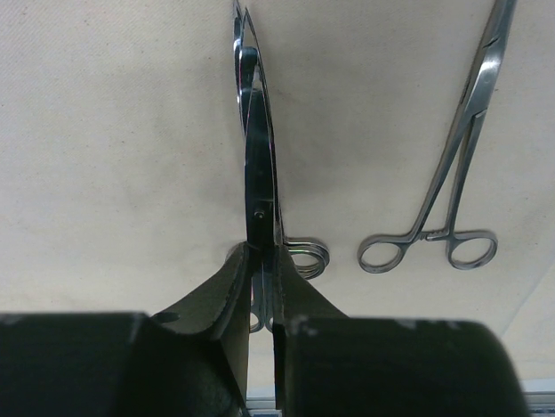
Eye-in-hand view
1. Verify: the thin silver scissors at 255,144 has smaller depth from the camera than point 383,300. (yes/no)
yes
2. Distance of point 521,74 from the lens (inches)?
about 4.5 in
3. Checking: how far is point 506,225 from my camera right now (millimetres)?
about 165 mm
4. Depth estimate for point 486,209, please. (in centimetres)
about 15.9 cm
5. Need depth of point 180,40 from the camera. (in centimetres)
about 11.0 cm
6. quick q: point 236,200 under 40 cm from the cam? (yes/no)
yes
